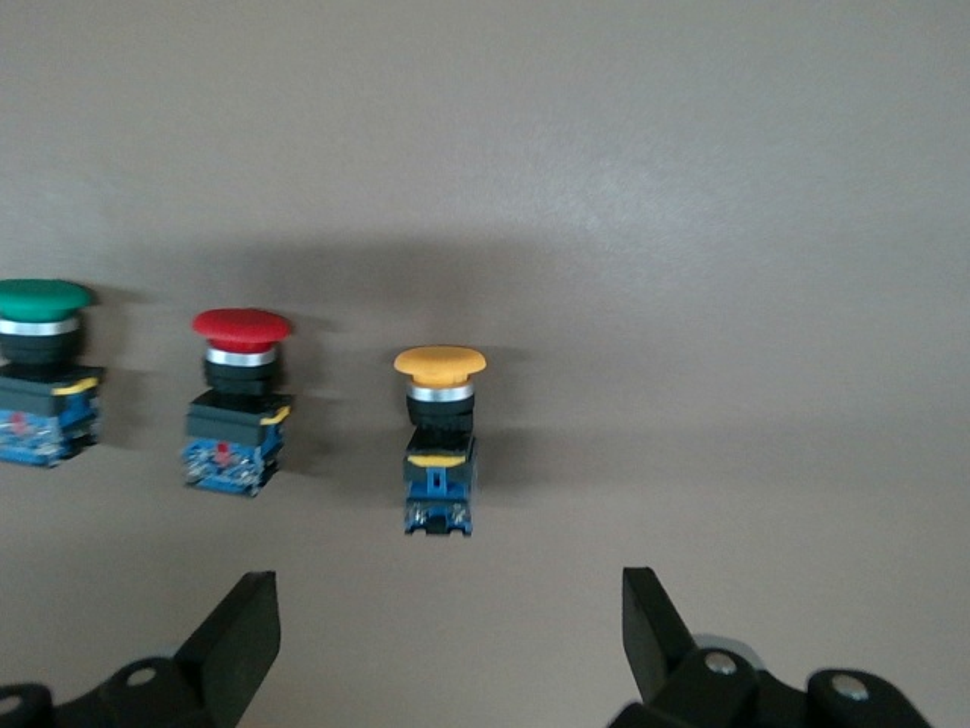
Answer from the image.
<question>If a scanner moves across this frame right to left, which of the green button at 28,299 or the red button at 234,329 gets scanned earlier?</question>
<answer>The red button.</answer>
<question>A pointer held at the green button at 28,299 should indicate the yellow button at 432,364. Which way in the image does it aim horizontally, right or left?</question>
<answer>Right.</answer>
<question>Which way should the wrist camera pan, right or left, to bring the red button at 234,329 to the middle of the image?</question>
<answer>Left.</answer>
